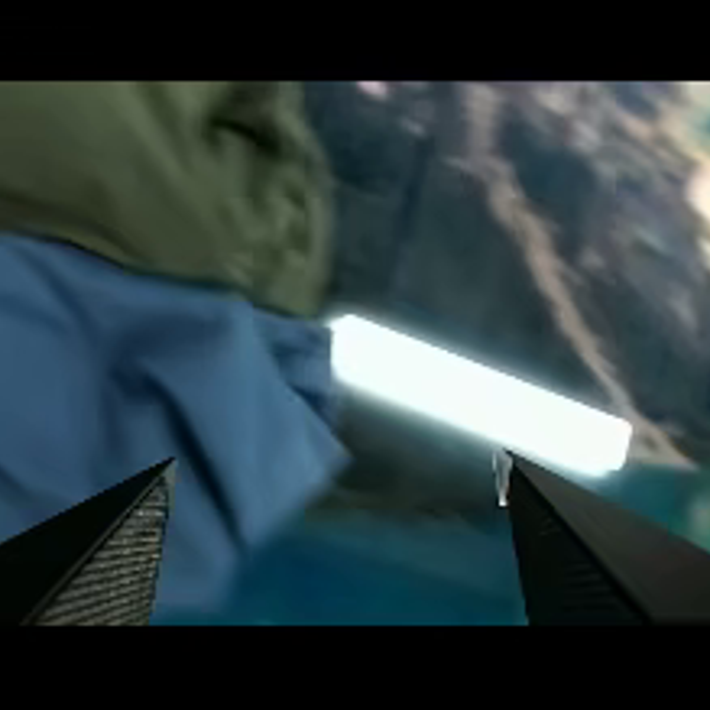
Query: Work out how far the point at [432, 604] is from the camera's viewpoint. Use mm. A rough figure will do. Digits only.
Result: 418
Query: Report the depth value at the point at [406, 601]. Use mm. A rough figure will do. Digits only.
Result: 414
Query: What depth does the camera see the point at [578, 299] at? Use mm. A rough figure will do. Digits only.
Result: 485
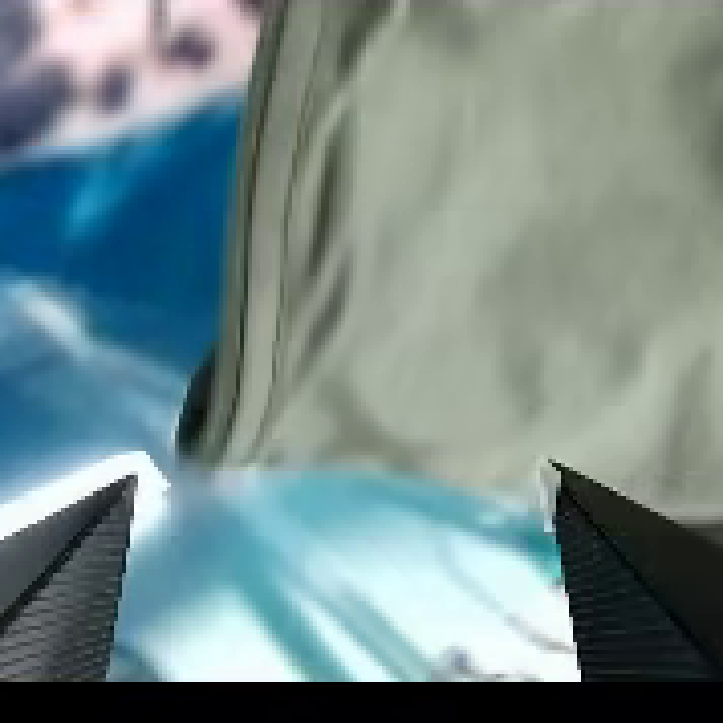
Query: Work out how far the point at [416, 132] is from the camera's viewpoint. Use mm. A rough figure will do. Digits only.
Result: 213
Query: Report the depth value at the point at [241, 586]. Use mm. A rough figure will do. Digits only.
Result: 250
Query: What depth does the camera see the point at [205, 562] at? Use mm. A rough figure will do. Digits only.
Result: 236
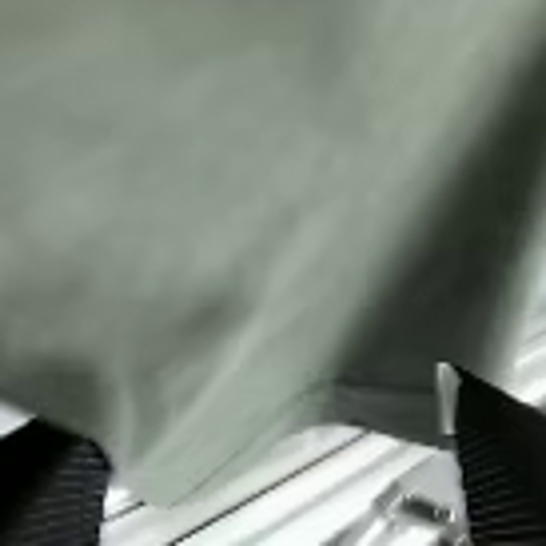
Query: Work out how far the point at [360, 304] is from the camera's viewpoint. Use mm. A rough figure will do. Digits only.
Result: 247
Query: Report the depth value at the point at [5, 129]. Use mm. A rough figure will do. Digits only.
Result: 124
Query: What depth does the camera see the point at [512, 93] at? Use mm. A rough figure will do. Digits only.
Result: 209
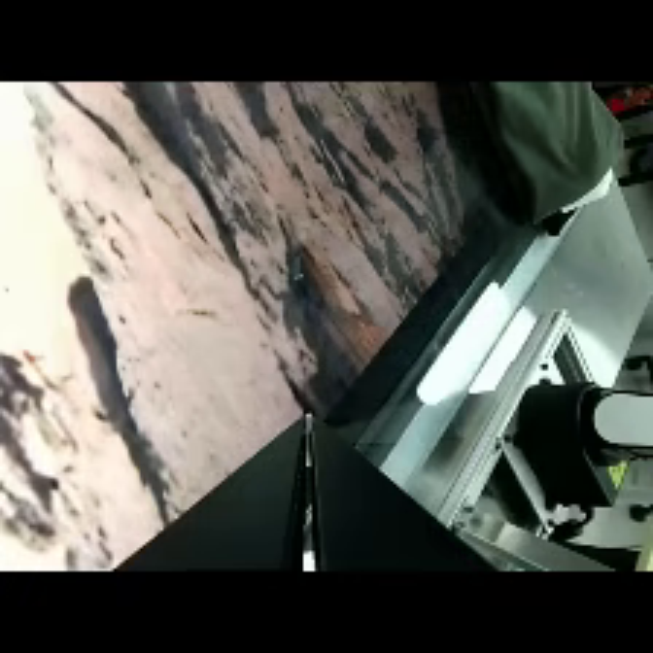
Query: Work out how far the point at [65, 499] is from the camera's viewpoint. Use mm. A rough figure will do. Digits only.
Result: 445
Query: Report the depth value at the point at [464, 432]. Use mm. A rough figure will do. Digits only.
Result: 750
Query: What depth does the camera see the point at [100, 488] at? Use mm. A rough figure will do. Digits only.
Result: 462
